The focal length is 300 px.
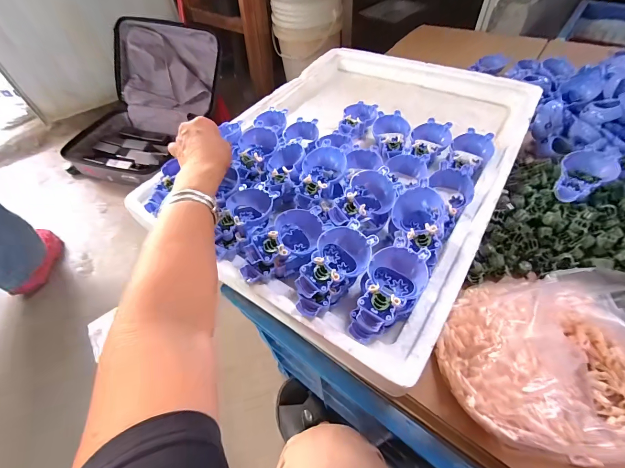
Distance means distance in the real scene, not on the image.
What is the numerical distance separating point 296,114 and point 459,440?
0.58m

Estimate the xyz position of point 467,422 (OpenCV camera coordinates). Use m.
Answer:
(0.156, 0.189, 0.296)

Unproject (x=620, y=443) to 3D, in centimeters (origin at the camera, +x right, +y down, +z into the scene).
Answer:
(28.2, 19.3, 27.1)

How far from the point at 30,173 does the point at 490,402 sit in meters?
1.86

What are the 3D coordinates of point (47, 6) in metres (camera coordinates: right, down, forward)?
(-1.007, -0.865, 1.123)

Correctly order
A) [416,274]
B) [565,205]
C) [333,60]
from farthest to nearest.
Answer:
[333,60]
[565,205]
[416,274]

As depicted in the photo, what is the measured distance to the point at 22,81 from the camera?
124.2 centimetres

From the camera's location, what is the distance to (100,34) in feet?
4.13

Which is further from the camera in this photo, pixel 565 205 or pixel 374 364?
pixel 565 205

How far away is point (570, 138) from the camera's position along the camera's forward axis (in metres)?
0.49

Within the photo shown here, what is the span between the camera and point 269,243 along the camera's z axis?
13.40 inches

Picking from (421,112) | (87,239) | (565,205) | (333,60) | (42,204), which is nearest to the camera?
(565,205)

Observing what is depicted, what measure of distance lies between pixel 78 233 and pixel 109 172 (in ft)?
0.94

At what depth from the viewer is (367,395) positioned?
1.095ft

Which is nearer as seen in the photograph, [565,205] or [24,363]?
[565,205]

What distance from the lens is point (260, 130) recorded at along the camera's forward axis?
0.47m

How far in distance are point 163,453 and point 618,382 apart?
41.4cm

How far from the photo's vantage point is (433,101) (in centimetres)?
60.0

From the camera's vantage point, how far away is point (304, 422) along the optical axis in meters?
0.63

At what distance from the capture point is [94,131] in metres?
1.32

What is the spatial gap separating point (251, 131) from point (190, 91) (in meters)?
1.15

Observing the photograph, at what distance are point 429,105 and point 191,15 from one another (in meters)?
1.43

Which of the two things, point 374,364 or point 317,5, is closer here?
point 374,364
